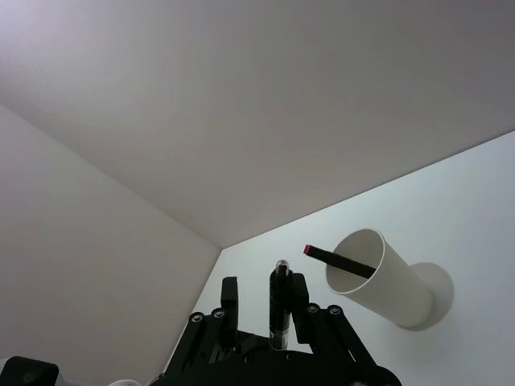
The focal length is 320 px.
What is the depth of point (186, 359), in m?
0.128
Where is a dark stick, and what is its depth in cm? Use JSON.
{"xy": [344, 263], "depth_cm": 38.8}
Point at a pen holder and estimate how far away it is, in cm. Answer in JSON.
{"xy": [394, 293], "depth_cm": 35.0}
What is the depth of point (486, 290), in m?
0.351
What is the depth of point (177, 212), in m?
1.002
